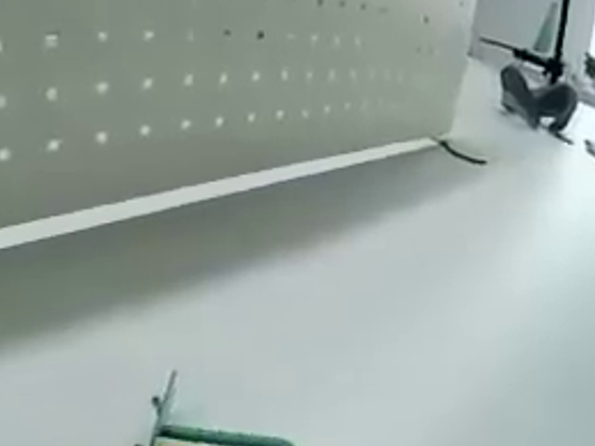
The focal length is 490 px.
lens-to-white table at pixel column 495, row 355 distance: 22.1 centimeters
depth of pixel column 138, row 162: 25.0 centimeters
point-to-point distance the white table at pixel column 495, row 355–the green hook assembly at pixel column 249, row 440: 13.6 centimeters
